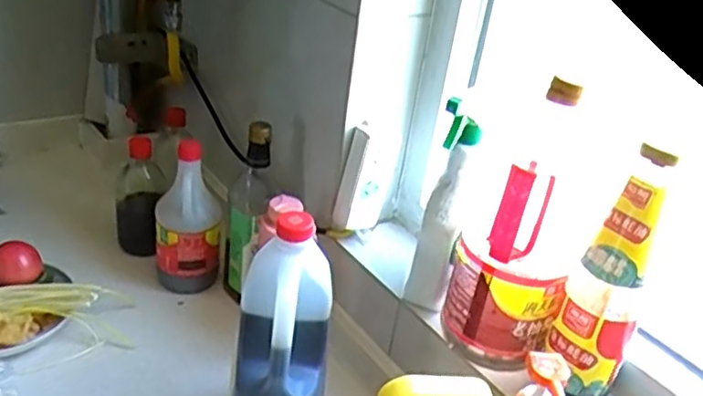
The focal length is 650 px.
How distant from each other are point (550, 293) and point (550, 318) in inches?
1.36

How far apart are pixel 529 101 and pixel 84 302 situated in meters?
0.618

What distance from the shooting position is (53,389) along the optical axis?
0.747 m

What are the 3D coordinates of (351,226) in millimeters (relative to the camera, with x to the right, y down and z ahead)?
(1, 36, 822)

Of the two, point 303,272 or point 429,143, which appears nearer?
point 303,272

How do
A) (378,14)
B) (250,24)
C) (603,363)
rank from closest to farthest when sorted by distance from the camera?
(603,363), (378,14), (250,24)

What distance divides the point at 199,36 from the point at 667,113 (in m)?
0.778

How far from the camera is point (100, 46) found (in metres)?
1.268

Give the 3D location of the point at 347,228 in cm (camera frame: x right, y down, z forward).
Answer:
(-0.5, 3.9, 82.4)

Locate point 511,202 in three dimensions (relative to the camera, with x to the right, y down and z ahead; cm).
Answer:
(14.3, 0.4, 58.5)

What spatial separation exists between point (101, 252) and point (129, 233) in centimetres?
5.8

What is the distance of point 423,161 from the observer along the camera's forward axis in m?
0.854

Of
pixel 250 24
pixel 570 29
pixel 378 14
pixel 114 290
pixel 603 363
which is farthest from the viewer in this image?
pixel 250 24

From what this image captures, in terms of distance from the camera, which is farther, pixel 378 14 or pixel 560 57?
pixel 560 57

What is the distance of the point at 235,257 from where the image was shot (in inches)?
35.11

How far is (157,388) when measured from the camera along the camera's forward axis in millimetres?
766

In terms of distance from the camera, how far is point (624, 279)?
56.4cm

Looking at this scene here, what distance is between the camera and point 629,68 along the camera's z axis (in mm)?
845

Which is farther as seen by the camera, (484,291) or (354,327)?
(354,327)

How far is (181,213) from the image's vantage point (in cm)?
86.4

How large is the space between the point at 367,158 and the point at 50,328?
17.59 inches

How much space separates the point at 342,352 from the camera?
34.20 inches

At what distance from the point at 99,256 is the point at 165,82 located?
434 millimetres
